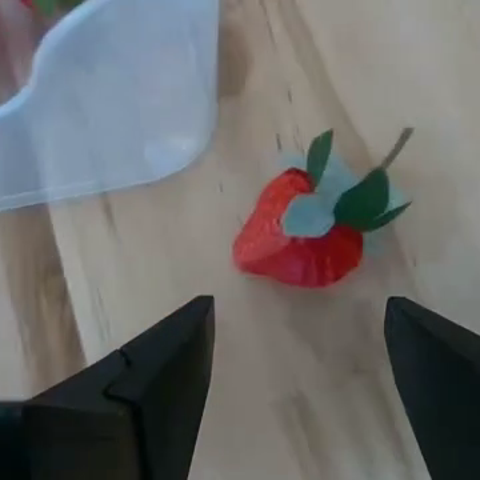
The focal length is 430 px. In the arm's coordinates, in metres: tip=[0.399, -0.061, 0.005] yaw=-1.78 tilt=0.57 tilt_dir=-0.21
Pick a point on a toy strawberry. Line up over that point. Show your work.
Toy strawberry: pixel (300, 239)
Where the gripper would land: (307, 321)
Error right in the picture ≈ -0.003 m
Error up in the picture ≈ 0.017 m
Picture right, in the arm's axes = (cos(yaw), sin(yaw)) = (cos(-1.78), sin(-1.78)) = (-0.208, -0.978)
Picture up, in the arm's axes = (-sin(yaw), cos(yaw)) = (0.978, -0.208)
Move = error right × picture right + error up × picture up = -0.003 × (-0.208, -0.978) + 0.017 × (0.978, -0.208) = (0.017, -0.001) m
Target = tip + move = (0.399, -0.061) + (0.017, -0.001) = (0.416, -0.062) m
Distance to move = √(0.017² + (-0.001)²) = 0.017 m
Lined up to begin with (within 0.02 m)? 0.017 < 0.02, so yes
